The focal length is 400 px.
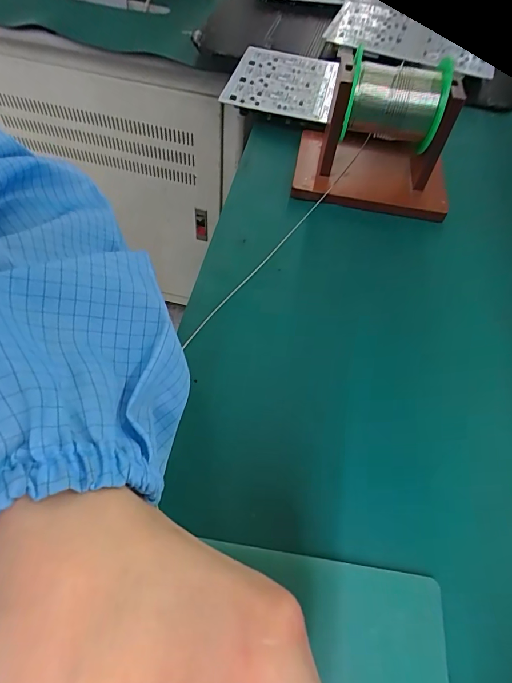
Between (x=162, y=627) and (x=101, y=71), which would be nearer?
(x=162, y=627)

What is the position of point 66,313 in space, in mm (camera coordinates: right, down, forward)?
(-69, -10, 148)

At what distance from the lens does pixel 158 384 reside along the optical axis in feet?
0.520

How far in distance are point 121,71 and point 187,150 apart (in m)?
0.154

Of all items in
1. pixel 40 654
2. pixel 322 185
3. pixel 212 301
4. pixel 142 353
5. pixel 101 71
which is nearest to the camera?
pixel 40 654

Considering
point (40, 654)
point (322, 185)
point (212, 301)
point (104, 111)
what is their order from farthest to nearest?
1. point (104, 111)
2. point (322, 185)
3. point (212, 301)
4. point (40, 654)

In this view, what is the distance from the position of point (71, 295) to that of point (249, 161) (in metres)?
0.276

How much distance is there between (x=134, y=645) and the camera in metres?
0.087

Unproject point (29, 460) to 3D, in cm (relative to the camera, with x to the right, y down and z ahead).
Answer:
(-6.1, 3.2, 10.8)

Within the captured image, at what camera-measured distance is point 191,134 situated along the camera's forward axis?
692mm

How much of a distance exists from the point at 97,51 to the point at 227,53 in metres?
0.246

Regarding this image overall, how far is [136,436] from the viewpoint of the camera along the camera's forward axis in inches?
5.55

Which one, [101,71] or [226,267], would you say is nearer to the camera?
[226,267]

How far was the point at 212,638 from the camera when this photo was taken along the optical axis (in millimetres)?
91

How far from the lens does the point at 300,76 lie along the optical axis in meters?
0.432

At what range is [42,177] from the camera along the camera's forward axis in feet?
0.744

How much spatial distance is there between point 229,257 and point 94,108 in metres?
0.572

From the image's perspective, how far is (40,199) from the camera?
228 mm

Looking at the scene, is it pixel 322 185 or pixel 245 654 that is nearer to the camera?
pixel 245 654

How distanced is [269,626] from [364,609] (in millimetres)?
131

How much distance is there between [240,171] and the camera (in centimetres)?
36.2

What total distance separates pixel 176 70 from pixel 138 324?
0.584 metres

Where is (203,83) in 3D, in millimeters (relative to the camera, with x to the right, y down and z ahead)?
(-77, -377, 594)
